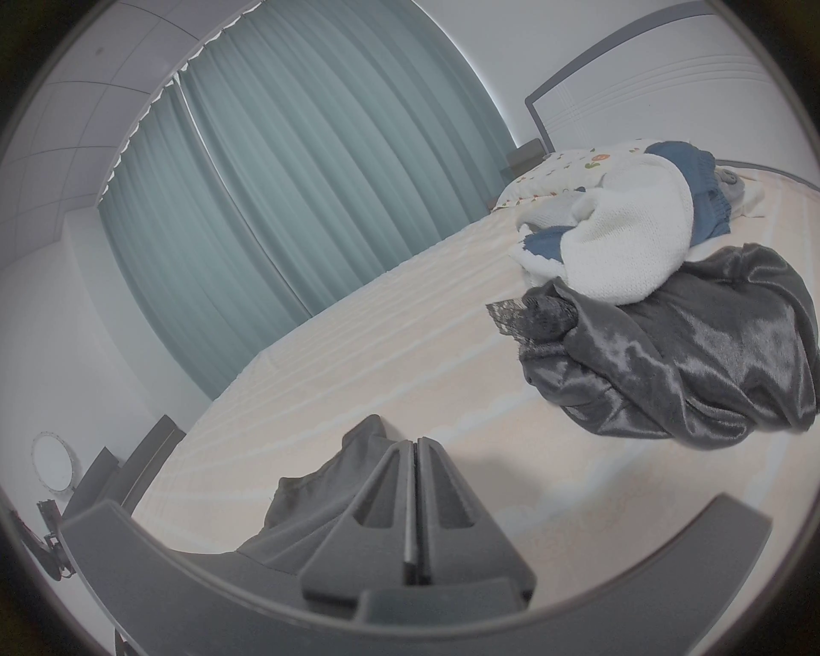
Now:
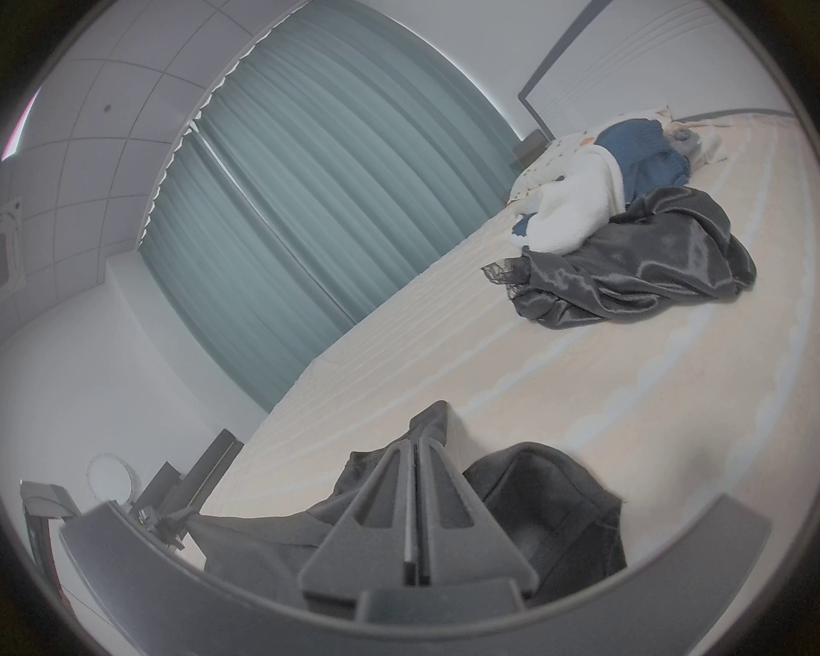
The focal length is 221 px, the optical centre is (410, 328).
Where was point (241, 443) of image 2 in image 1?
[182, 432]
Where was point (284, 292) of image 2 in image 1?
[238, 272]
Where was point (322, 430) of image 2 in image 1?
[243, 472]
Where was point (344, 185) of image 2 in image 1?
[320, 162]
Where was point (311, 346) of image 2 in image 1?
[261, 335]
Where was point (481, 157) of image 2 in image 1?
[473, 157]
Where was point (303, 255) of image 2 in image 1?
[264, 233]
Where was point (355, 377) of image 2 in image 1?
[291, 401]
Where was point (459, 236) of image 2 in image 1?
[435, 236]
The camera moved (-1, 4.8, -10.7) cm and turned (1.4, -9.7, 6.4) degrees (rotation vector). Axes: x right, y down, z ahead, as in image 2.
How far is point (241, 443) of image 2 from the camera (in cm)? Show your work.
Same point in image 1: (182, 432)
Lens distortion: too large to triangulate
Depth by eye ≈ 174.5 cm
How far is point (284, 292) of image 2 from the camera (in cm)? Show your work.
Same point in image 1: (238, 272)
Lens distortion: too large to triangulate
Depth by eye ≈ 153.2 cm
